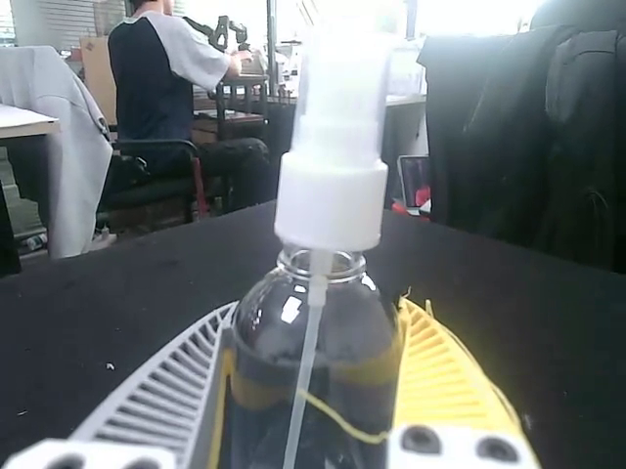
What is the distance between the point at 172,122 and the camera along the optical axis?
154.5cm

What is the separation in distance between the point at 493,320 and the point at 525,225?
239 mm

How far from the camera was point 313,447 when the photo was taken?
0.326ft

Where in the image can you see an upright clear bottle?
(313, 362)

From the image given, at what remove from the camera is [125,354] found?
9.85 inches

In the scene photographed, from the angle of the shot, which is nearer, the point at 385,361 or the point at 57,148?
the point at 385,361

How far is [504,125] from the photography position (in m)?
0.467

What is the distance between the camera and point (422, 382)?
9.5 centimetres

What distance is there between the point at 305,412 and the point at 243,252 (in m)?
0.274

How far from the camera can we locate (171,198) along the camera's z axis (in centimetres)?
159.7

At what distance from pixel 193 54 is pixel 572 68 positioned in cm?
129.8

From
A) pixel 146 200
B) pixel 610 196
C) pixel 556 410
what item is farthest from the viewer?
pixel 146 200

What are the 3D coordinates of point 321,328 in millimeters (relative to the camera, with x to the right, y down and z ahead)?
(4, 22, 98)

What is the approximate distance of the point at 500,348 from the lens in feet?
0.872

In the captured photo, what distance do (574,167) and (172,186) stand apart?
1.312 metres

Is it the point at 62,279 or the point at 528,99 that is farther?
the point at 528,99

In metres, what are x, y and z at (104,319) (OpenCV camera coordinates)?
(-0.123, 0.056, 0.278)

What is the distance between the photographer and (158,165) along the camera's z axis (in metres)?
1.479
